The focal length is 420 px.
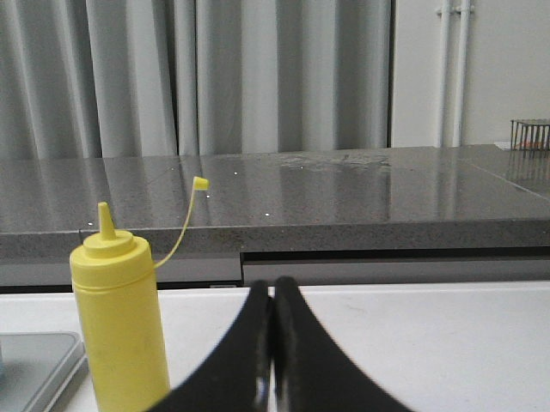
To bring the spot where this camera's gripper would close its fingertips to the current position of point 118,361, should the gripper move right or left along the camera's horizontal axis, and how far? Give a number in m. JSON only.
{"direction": "left", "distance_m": 0.125}

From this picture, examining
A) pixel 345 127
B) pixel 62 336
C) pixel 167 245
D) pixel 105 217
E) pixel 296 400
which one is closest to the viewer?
pixel 296 400

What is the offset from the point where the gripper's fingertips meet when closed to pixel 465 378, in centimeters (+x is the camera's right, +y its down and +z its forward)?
(18.3, 14.5, 29.6)

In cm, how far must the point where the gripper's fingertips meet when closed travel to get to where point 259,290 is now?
1.6

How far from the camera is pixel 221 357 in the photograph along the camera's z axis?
3.00 inches

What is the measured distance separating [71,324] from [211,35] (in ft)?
2.69

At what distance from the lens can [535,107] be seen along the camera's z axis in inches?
43.69

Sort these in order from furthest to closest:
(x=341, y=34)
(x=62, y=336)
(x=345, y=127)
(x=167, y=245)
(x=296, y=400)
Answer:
(x=345, y=127) > (x=341, y=34) > (x=167, y=245) > (x=62, y=336) > (x=296, y=400)

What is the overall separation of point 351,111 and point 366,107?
0.04 metres

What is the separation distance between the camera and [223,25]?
1128mm

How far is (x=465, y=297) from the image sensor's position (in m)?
0.56

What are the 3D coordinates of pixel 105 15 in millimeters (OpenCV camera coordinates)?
(-439, -476, 1121)

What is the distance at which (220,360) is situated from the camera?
7.5 cm

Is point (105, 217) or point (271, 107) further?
point (271, 107)

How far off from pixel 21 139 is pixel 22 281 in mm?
757

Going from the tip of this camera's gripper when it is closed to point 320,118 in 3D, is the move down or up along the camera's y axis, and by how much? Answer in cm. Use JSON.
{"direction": "up", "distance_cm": 24.8}

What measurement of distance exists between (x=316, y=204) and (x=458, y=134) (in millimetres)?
640

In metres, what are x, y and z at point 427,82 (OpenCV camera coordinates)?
(0.405, -0.296, 1.114)

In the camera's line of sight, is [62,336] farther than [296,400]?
Yes

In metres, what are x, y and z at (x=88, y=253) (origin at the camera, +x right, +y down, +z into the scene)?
(-0.142, 0.045, 0.329)

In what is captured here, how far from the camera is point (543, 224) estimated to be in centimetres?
56.2

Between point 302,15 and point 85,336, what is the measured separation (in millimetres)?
1016

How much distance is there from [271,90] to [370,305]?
74.7 centimetres

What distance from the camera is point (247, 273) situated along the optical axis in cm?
62.6

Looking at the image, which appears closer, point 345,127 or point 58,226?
point 58,226

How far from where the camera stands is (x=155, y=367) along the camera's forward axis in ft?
1.18

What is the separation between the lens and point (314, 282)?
0.62 metres
